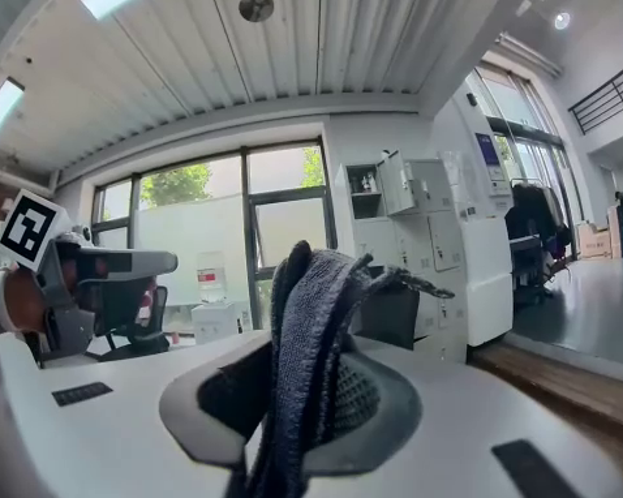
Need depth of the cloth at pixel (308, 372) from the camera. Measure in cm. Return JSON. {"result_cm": 8.0}
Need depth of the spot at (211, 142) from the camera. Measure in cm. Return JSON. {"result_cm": 194.5}
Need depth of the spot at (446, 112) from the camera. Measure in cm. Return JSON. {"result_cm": 204.0}
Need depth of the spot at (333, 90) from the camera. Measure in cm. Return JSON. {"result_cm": 182.5}
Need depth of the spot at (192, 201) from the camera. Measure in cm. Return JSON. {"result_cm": 214.1}
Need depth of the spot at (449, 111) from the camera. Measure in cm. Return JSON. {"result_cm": 204.4}
